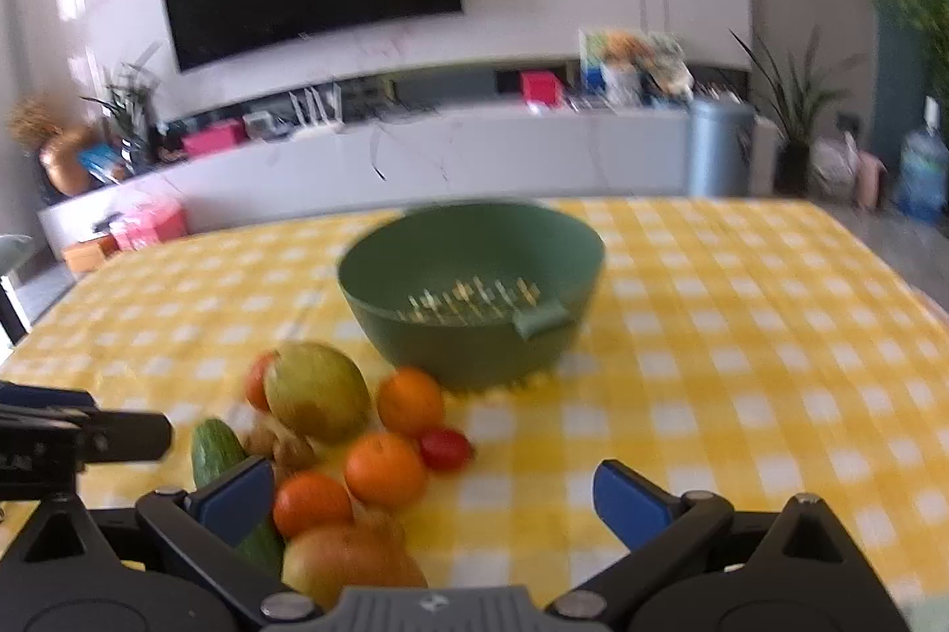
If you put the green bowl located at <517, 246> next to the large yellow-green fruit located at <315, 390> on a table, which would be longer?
green bowl

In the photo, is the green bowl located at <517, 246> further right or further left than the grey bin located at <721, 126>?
left

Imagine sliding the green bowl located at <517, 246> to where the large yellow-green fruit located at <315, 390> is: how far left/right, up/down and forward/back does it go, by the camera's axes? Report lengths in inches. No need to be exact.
6 left; 5 down; 6 back

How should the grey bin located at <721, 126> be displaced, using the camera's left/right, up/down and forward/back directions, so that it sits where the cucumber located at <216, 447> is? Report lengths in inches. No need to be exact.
42 left; 30 down; 40 back

